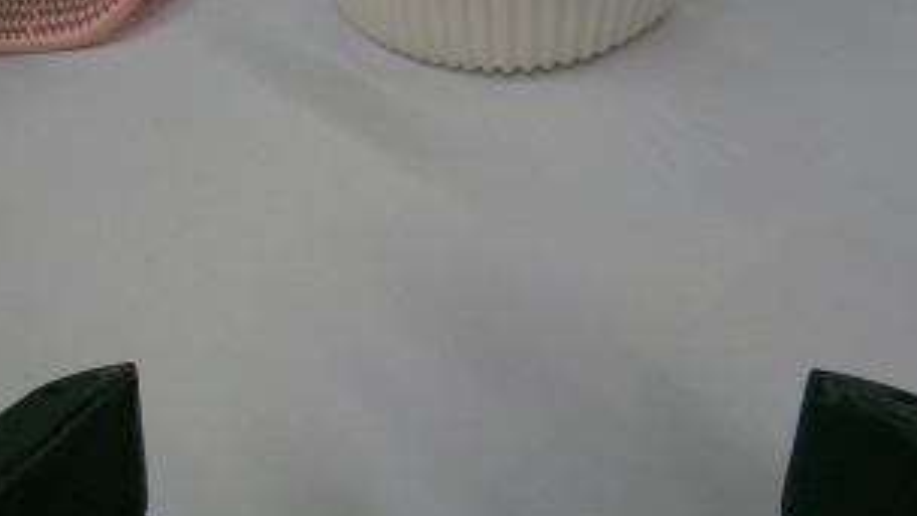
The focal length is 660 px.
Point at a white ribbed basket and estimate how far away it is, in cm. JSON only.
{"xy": [493, 22], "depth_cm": 22.3}
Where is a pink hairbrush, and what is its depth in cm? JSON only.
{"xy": [1, 10], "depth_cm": 30.7}
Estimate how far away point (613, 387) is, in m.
0.159
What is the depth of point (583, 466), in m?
0.148
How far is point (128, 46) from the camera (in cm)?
29.5
